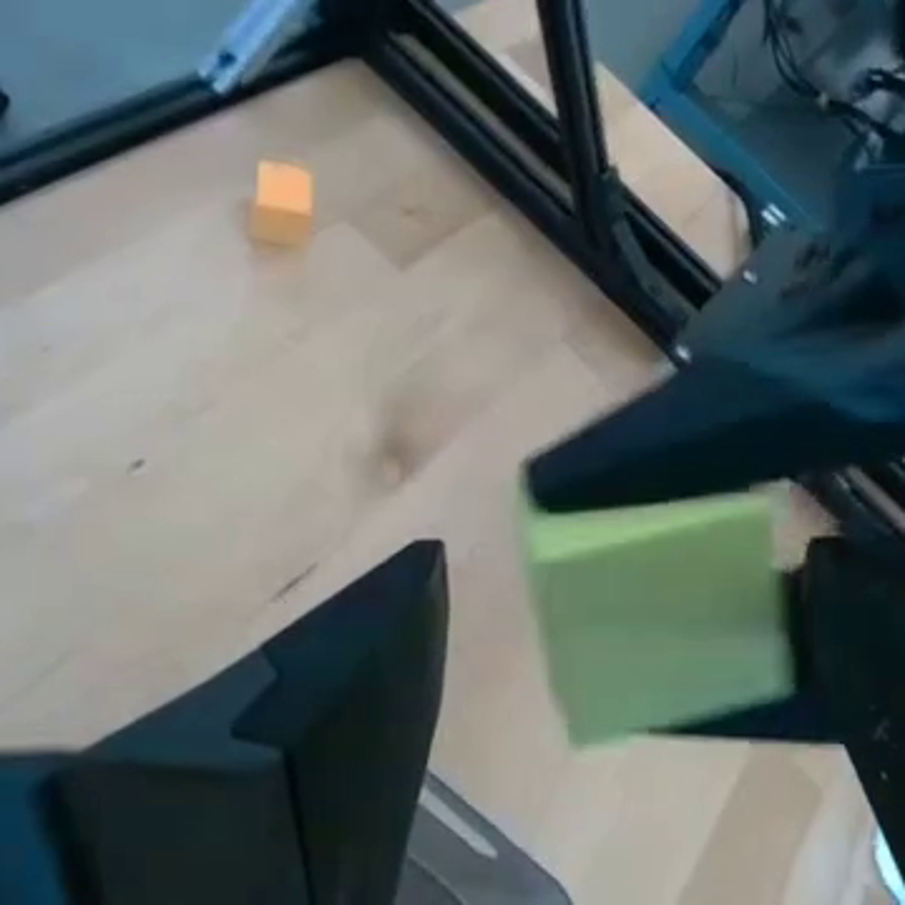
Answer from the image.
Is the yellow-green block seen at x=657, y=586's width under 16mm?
no
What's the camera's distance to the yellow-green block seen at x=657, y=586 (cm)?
It's 11.1cm away.
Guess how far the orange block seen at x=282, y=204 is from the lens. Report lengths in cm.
43.6cm or so.
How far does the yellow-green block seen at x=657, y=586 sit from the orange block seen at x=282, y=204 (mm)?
They're about 391mm apart.
